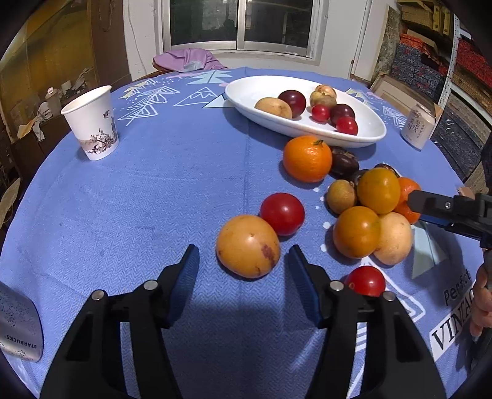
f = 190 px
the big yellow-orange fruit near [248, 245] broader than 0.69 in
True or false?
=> true
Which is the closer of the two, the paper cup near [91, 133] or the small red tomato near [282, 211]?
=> Of the paper cup near [91, 133] and the small red tomato near [282, 211], the shallower in depth is the small red tomato.
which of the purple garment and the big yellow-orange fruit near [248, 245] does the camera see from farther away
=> From the camera's viewpoint, the farther of the purple garment and the big yellow-orange fruit near [248, 245] is the purple garment.
